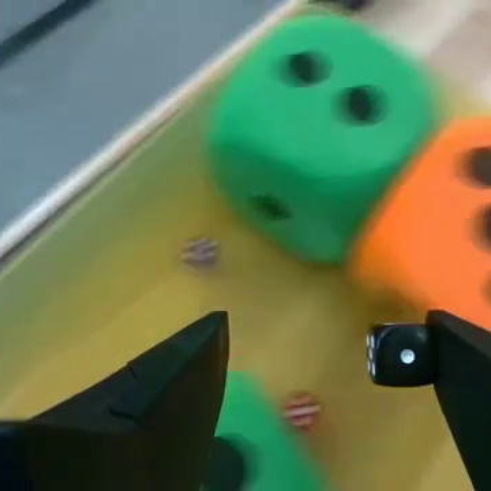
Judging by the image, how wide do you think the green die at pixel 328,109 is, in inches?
roughly 3.0 in
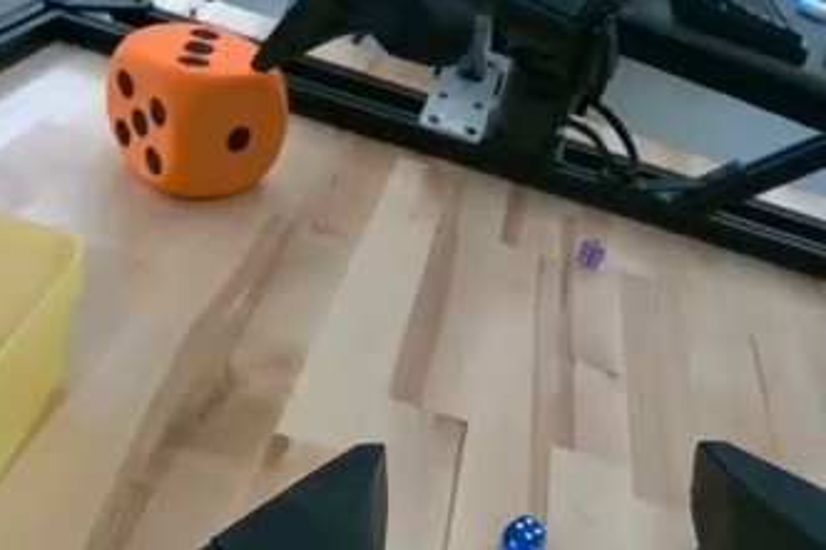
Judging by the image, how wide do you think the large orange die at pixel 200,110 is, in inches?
roughly 4.2 in
